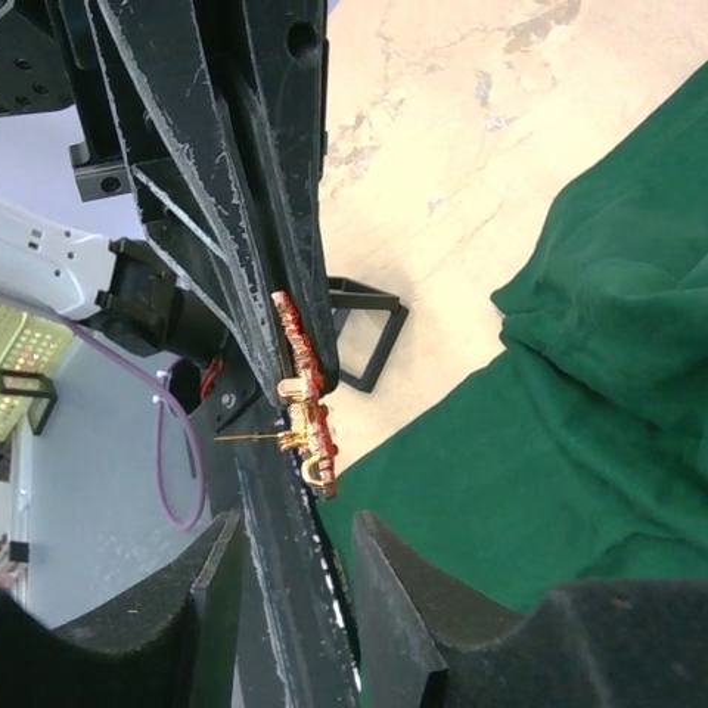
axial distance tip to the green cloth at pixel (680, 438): 11 cm
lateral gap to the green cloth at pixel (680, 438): right by 18 cm
